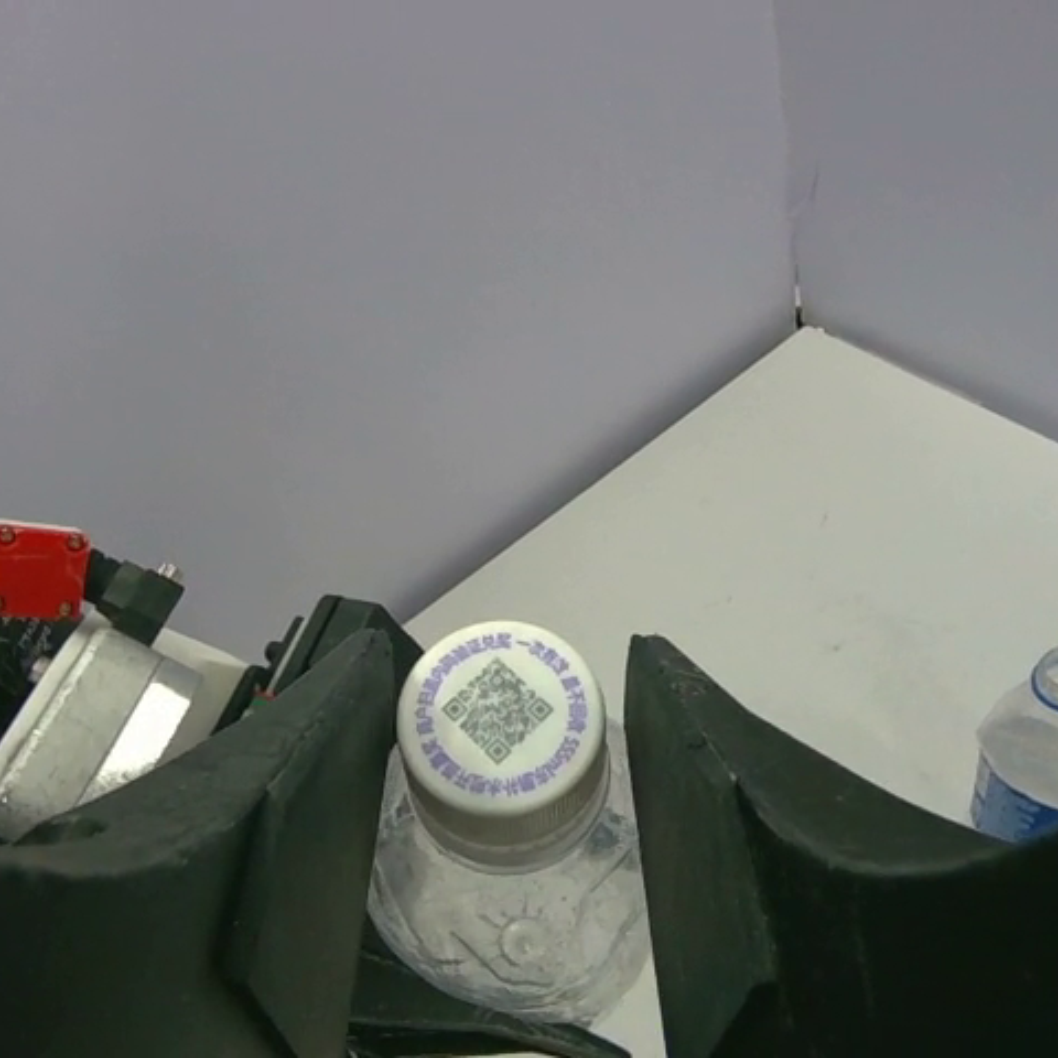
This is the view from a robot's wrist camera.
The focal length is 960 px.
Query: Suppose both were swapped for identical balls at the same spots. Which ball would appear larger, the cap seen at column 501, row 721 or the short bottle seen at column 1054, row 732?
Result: the cap
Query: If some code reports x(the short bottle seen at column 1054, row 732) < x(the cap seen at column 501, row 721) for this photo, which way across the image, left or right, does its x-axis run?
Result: left
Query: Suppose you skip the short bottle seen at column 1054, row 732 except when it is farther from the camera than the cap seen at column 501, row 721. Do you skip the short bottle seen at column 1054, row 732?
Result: no
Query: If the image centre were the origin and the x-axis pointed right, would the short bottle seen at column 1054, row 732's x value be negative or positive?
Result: positive
